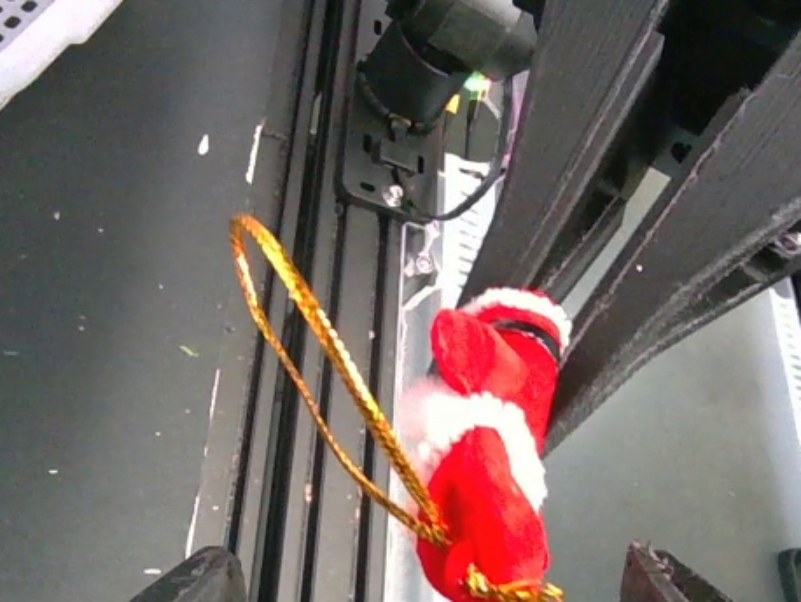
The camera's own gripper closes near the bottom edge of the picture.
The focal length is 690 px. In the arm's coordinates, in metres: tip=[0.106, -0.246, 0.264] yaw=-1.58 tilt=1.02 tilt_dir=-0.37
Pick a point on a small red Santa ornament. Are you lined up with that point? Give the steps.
Small red Santa ornament: pixel (473, 422)
Where the gripper would land, going straight down: (439, 584)
Gap right in the image ≈ -0.012 m (measured in the arm's xy plane; from this camera angle, the point appears right of the landing spot)
Gap up in the image ≈ 0.013 m
Image right, in the arm's axes = (cos(yaw), sin(yaw)) = (cos(-1.58), sin(-1.58)) = (-0.009, -1.000)
Image up, in the arm's axes = (-sin(yaw), cos(yaw)) = (1.000, -0.009)
Move = gap right × image right + gap up × image up = -0.012 × (-0.009, -1.000) + 0.013 × (1.000, -0.009) = (0.013, 0.012) m
Goal = tip + move = (0.106, -0.246) + (0.013, 0.012) = (0.119, -0.234) m
Length of the move = √(0.013² + 0.012²) = 0.018 m
Lined up (within 0.02 m)? 0.018 < 0.02, so yes
